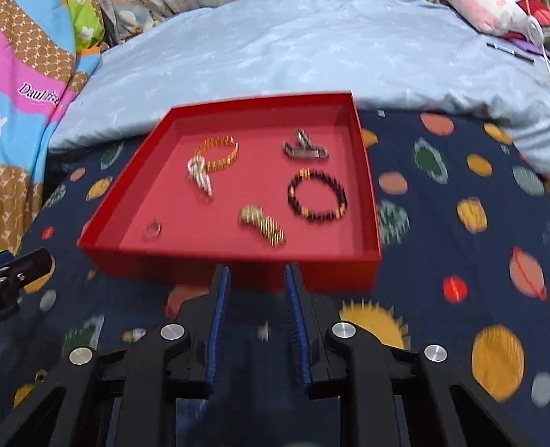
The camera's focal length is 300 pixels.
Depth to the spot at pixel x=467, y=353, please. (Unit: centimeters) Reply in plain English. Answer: Relative to the camera, the spot at pixel x=467, y=353 sits at a depth of 17.0 cm.
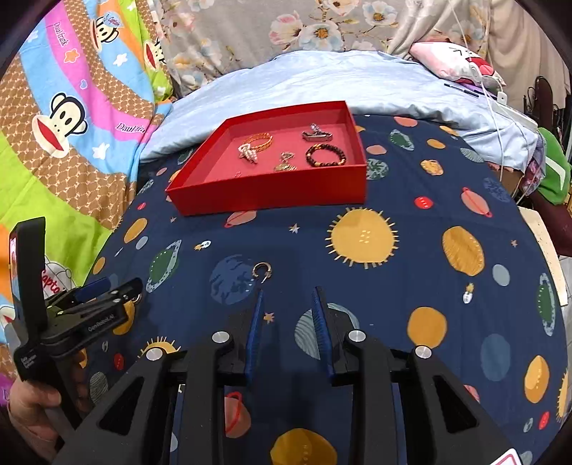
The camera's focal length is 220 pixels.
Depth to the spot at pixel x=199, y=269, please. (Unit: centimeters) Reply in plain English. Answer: Relative to the camera, the spot at pixel x=199, y=269 sits at a depth of 22.2 cm.
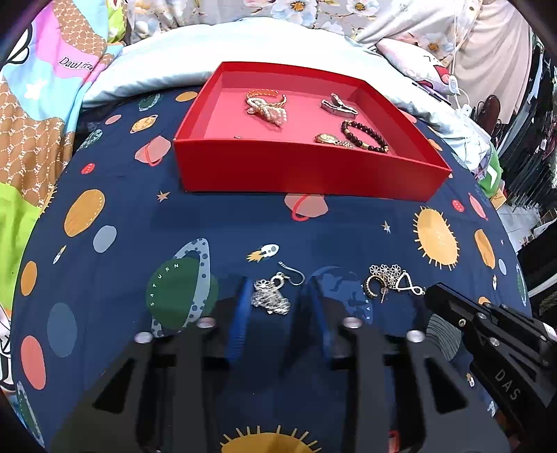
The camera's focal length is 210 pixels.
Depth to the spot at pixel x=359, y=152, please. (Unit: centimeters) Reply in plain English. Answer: Relative to the camera, the spot at pixel x=359, y=152 sits at a depth of 13.6 cm.
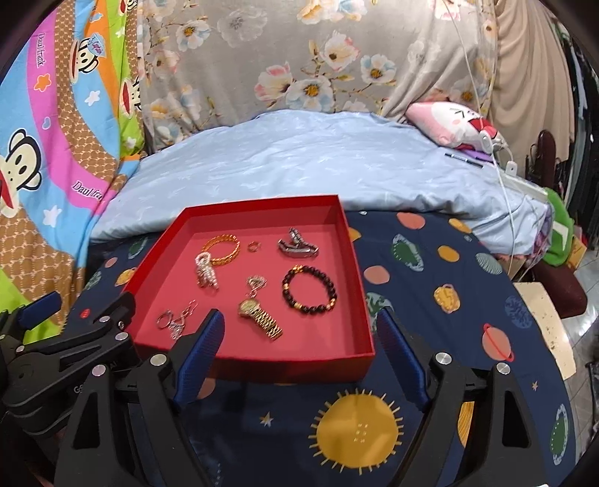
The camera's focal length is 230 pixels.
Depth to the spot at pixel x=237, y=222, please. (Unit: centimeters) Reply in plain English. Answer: Relative to the camera, the spot at pixel x=237, y=222 sits at a depth of 34.5 cm.
